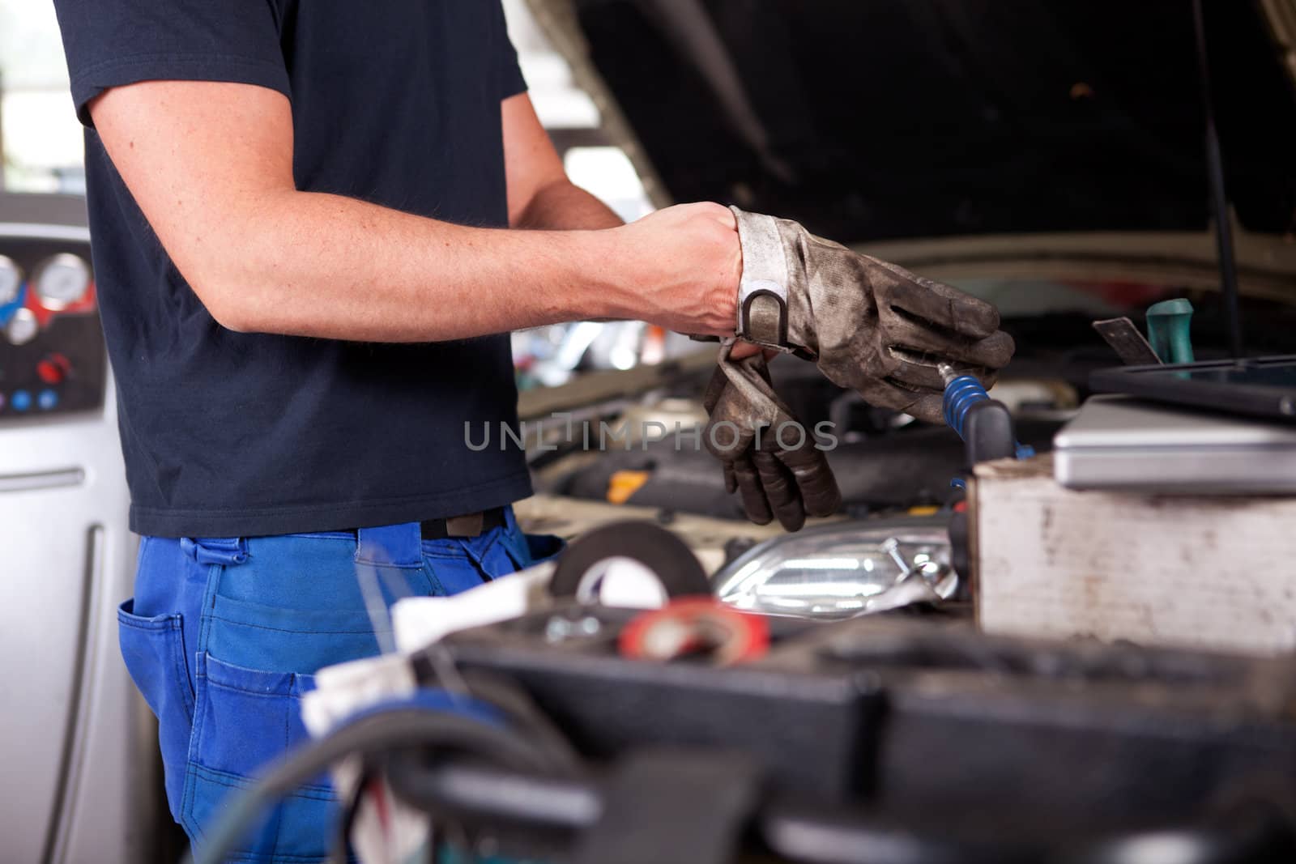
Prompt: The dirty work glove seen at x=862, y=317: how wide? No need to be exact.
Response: I'd estimate 0.10 m.

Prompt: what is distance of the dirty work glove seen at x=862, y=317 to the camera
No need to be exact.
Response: It's roughly 1.10 m from the lens.

